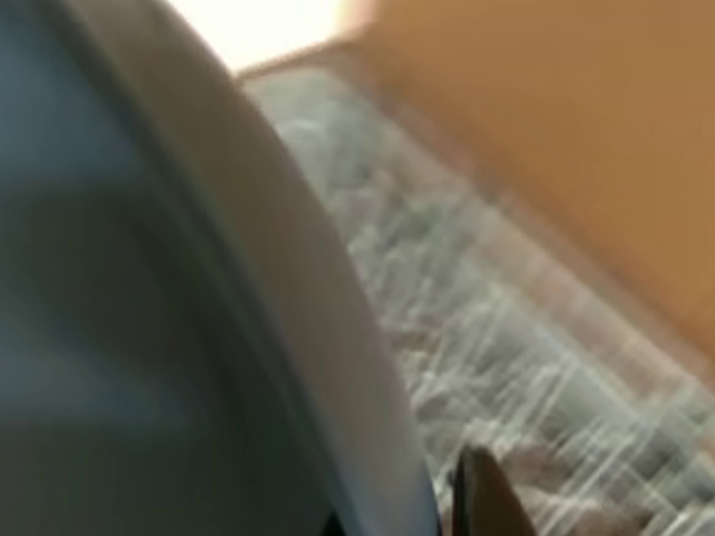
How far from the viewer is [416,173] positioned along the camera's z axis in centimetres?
56.4

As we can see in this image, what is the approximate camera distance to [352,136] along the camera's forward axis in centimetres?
58.2

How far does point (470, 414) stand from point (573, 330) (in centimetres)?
8.4

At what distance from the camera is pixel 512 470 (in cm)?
46.6

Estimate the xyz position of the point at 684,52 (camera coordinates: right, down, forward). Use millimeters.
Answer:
(217, -142, 503)

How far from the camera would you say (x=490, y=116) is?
0.670 m

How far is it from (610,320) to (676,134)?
0.491 feet

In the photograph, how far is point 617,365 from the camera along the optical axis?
482 millimetres

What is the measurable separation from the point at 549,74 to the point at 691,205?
147mm

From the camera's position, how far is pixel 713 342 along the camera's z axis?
1.926ft

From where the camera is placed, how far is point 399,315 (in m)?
0.496

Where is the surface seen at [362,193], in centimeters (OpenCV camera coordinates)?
(0.5, -5.2, 54.7)

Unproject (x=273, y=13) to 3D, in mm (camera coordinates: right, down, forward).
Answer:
(-70, -219, 685)

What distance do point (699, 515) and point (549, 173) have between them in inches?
11.72

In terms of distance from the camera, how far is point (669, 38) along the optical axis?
506 millimetres

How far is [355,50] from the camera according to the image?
771mm

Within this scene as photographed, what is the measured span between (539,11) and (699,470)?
34.2 cm
